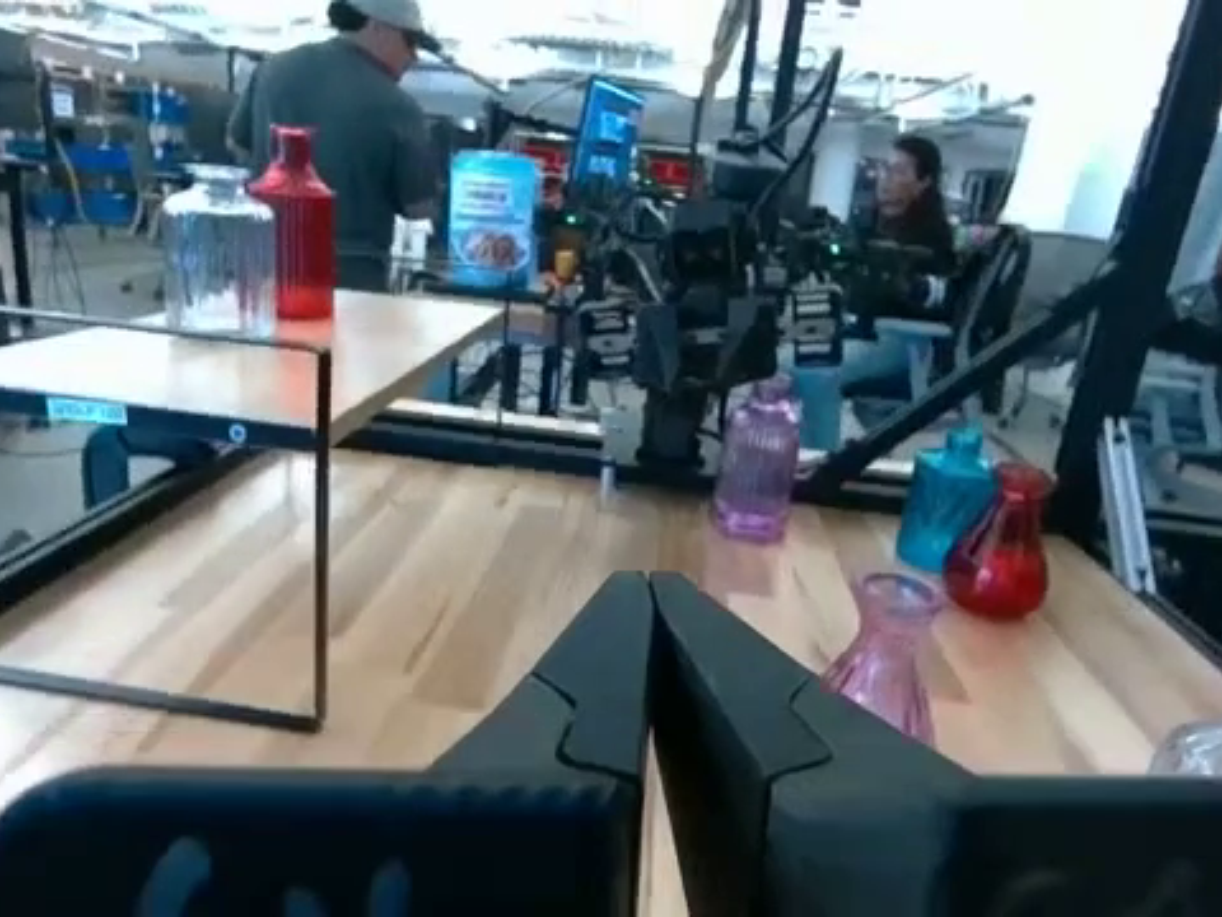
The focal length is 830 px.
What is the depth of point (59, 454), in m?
3.106
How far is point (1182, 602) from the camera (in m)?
0.743
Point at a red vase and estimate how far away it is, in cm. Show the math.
Location: (996, 576)
Edge pixels: (995, 617), (999, 467)
Span in pixels = √((999 - 995)² + (617 - 467)²) = 150 px
True span ≈ 10.5 cm
Depth = focal length × true span / span in pixels = 830 × 10.5 / 150 = 58.1 cm
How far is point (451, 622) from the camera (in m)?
0.495
